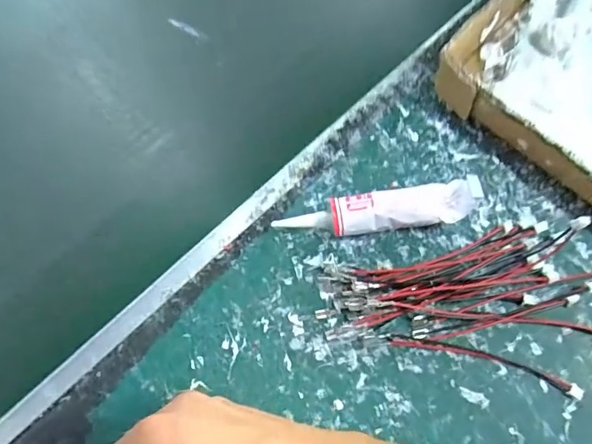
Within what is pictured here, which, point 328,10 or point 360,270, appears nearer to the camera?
point 360,270

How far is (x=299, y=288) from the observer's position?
29.6 cm

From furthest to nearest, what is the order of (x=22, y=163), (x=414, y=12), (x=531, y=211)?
1. (x=22, y=163)
2. (x=414, y=12)
3. (x=531, y=211)

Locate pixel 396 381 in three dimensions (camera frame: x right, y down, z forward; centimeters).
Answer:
(6.2, 9.9, 26.7)

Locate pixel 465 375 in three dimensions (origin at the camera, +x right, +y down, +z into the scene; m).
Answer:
(0.104, 0.094, 0.261)

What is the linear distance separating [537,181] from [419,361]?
151 mm

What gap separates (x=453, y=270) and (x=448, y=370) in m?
0.06

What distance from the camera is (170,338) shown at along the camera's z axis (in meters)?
0.30

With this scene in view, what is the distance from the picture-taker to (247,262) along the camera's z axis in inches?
12.13

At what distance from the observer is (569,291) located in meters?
0.27

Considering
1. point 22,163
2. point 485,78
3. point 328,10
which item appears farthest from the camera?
point 22,163

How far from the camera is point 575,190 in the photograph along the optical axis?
0.28m

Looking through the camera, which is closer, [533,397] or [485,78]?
[533,397]

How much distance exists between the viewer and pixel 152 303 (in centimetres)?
31.1

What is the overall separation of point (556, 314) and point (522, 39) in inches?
8.46

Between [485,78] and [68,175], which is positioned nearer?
[485,78]

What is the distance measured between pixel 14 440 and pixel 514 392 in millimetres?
307

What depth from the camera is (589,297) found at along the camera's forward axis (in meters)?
0.27

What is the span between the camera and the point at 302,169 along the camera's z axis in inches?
12.94

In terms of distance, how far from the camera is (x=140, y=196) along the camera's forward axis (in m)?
0.86

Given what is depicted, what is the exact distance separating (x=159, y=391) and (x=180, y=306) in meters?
0.05

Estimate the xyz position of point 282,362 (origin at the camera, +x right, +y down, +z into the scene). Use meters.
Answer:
(-0.008, 0.089, 0.281)

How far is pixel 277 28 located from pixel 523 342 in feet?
2.00
